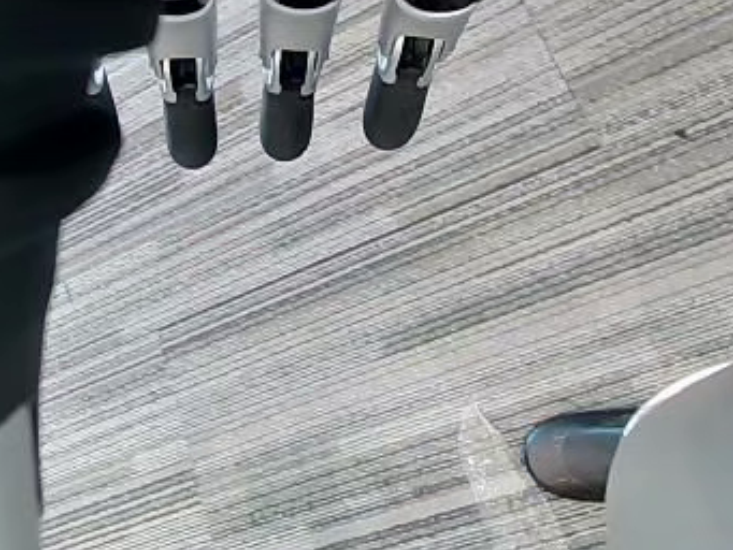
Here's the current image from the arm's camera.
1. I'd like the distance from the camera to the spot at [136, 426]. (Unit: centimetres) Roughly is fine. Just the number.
69
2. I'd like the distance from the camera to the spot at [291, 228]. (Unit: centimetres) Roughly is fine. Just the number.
66
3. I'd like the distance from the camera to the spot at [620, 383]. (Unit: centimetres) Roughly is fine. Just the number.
59
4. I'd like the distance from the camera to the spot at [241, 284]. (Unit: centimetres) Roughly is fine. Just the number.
67
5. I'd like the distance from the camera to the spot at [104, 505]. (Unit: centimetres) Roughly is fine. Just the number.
69
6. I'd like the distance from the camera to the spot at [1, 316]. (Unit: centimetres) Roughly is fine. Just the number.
6
